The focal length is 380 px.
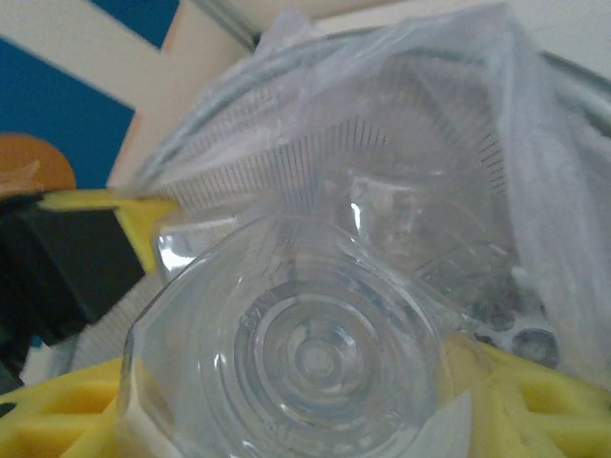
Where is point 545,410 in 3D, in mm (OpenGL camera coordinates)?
(40, -30, -61)

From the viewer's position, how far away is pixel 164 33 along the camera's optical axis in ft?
2.07

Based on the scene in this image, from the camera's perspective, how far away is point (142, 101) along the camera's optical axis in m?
0.63

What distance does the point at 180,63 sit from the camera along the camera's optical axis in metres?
0.66

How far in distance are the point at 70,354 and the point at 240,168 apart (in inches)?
5.14

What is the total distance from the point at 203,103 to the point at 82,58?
0.52 meters

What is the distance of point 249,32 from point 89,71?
30.3 cm

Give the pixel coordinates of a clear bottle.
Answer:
(305, 366)

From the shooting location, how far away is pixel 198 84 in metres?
0.69

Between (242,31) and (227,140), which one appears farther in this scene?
(242,31)

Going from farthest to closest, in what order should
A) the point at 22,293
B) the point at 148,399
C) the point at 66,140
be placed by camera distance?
the point at 66,140 > the point at 22,293 > the point at 148,399

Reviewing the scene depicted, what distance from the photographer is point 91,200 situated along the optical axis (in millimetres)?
184

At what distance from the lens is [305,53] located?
12.7 cm

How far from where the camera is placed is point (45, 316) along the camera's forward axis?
0.17m

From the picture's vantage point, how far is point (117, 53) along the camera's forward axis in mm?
585

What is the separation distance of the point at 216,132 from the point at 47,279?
0.10m

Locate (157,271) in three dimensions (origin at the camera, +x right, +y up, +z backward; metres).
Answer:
(-0.074, -0.021, -0.189)

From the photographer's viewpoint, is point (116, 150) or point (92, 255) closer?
point (92, 255)
